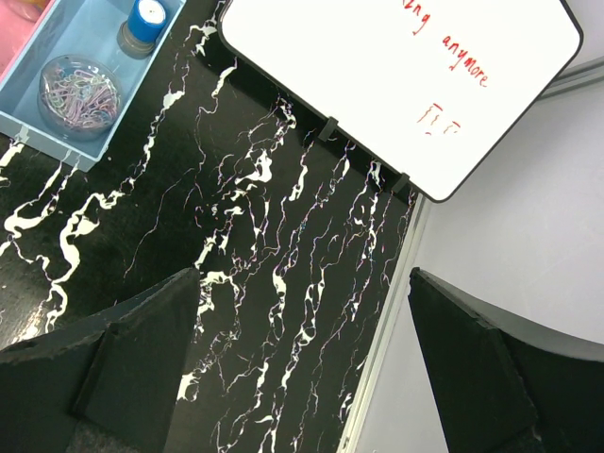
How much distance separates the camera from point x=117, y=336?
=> about 8.6 centimeters
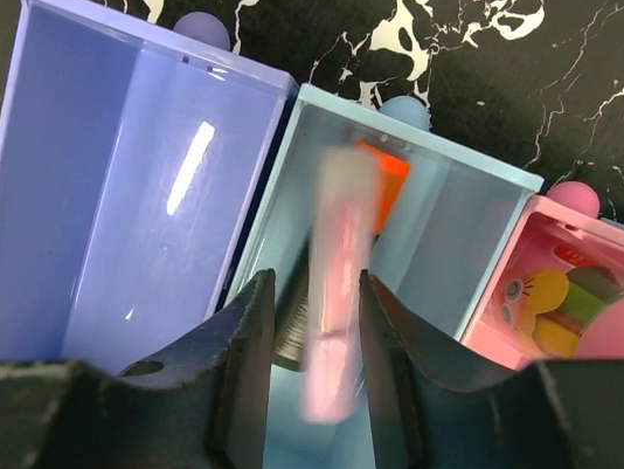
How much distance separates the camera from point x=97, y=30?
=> about 15.1 centimeters
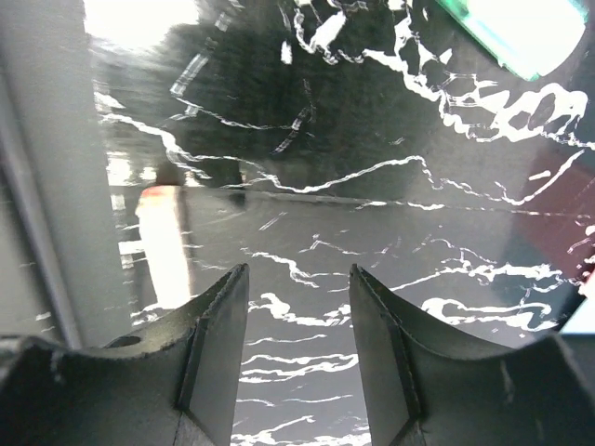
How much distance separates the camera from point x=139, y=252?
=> about 17.2 centimeters
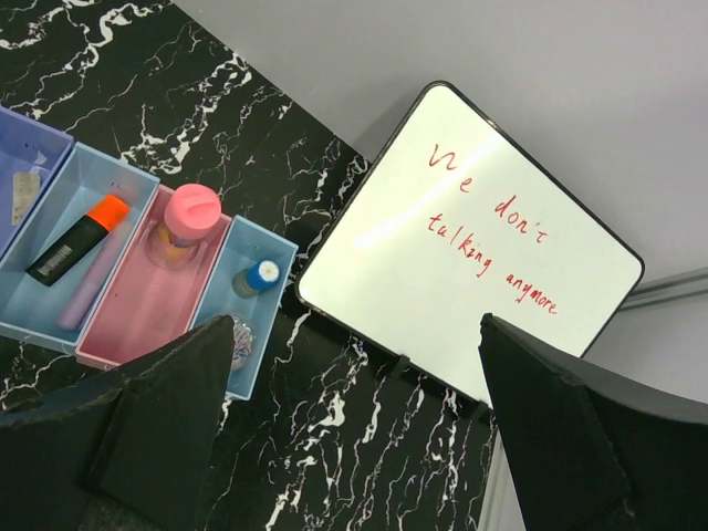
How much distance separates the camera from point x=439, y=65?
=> about 50.0 centimeters
